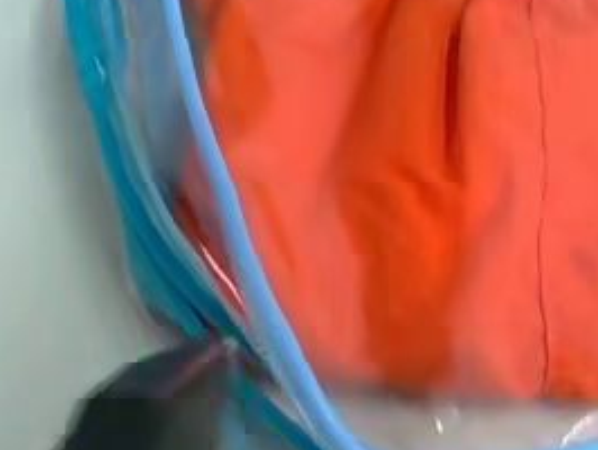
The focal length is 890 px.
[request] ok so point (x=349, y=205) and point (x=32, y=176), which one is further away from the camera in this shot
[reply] point (x=32, y=176)
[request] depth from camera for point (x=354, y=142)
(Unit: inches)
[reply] 7.2
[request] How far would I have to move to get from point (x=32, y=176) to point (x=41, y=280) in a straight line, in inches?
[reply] 1.2
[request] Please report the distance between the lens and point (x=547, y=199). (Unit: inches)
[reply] 7.2
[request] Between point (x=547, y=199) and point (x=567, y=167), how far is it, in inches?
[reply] 0.5
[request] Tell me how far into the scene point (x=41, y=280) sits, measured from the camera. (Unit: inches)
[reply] 7.2
